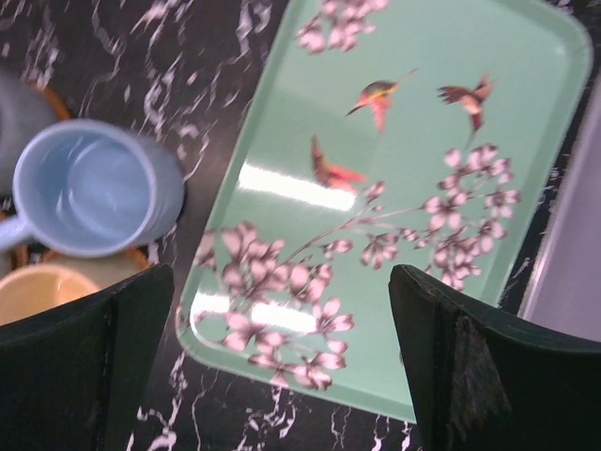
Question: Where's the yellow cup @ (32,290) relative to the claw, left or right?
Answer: Left.

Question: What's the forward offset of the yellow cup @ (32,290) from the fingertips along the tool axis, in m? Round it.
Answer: Around 0.05 m.

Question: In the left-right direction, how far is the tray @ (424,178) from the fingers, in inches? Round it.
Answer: Right: 5 in.

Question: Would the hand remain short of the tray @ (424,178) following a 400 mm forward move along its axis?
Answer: No.

